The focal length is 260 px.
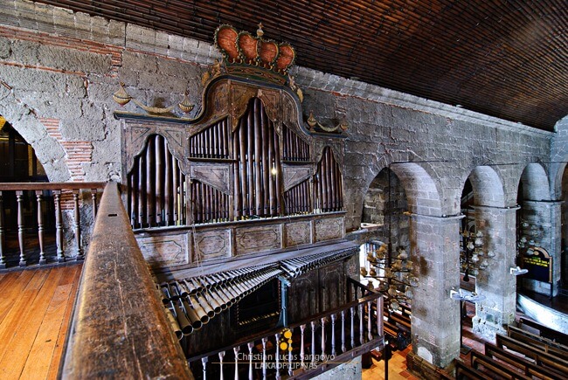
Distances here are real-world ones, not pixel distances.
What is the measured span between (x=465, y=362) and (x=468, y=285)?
17.5ft

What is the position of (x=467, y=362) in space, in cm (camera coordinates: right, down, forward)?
(491, 461, 692)

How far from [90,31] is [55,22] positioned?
329 millimetres

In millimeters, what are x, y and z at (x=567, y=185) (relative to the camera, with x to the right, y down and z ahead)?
(12779, -197, 11695)

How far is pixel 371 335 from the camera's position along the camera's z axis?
4.09 m

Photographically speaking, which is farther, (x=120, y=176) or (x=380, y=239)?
(x=380, y=239)

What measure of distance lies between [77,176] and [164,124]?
122 cm

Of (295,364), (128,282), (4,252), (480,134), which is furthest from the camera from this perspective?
(480,134)

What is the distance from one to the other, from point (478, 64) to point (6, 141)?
1023 cm

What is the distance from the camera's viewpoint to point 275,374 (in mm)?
3420

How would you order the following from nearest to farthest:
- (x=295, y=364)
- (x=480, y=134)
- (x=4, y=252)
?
(x=4, y=252) < (x=295, y=364) < (x=480, y=134)

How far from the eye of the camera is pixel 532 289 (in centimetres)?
1091

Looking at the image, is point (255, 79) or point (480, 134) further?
point (480, 134)

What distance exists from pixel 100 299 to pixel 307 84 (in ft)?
16.0

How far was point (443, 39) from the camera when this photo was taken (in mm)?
4812

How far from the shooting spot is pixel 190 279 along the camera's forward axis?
3.15 metres

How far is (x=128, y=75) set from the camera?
346 cm

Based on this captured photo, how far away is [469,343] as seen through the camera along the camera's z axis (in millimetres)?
7996

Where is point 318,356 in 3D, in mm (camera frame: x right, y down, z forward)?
(485, 2345, 3646)

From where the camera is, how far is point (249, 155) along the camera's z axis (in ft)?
12.4

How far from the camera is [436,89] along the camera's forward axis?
621cm

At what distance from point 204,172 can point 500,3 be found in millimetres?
5471

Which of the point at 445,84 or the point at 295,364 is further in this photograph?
the point at 445,84
